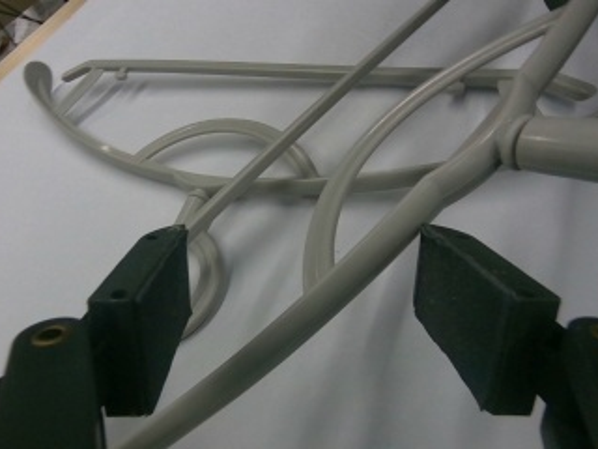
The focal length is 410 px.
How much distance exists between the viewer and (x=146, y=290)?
0.235 ft

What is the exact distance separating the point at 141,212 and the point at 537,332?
0.693ft

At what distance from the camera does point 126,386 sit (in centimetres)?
7.1

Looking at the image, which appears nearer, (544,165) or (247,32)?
(544,165)

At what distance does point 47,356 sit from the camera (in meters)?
0.058

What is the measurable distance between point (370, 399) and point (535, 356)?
9.2 centimetres

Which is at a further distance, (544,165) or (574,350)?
(544,165)

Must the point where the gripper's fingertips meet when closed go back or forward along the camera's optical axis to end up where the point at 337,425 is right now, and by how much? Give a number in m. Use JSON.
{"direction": "forward", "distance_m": 0.035}

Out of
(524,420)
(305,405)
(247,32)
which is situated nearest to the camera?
(524,420)

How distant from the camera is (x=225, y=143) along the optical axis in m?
0.252

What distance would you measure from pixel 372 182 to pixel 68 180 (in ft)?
0.666

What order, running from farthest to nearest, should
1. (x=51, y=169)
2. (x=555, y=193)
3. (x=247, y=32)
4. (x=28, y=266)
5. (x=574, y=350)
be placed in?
(x=247, y=32)
(x=51, y=169)
(x=28, y=266)
(x=555, y=193)
(x=574, y=350)

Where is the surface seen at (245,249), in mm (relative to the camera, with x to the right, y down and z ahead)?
(-27, 13, 203)

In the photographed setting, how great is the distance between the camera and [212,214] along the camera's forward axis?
0.209 metres

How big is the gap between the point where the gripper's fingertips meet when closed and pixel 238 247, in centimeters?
9.6

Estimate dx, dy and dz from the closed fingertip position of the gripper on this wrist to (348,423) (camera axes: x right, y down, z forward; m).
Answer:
(0.016, 0.065, 0.035)

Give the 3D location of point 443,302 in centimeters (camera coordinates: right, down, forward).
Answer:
(3.1, 1.7, 9.0)

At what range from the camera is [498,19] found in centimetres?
26.4

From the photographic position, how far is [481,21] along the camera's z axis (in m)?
0.266

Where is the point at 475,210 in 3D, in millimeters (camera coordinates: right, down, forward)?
(80, -6, 190)

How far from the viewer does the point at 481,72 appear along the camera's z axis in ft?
0.738

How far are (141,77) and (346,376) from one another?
28.2 cm

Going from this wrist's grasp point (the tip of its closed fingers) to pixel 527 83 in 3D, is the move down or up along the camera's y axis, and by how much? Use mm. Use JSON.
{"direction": "up", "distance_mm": 45}

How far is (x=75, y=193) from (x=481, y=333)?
256mm

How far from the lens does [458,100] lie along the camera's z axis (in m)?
0.230

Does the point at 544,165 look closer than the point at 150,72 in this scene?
Yes

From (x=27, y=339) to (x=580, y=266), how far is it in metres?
0.186
